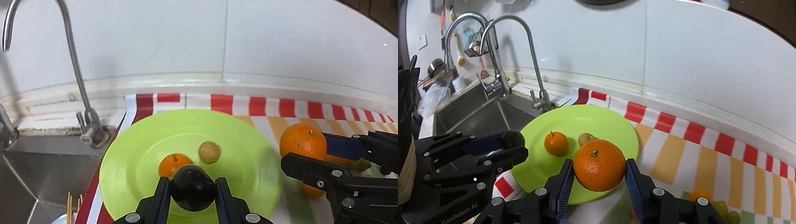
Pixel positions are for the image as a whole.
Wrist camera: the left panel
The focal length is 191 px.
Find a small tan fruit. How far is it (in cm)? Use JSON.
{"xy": [209, 152], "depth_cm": 22.9}
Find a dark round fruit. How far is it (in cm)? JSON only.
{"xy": [193, 192], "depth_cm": 10.8}
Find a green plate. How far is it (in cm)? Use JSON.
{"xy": [244, 141], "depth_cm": 26.1}
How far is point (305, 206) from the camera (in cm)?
18.8
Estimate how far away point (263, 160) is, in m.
0.230
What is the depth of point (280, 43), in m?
0.291
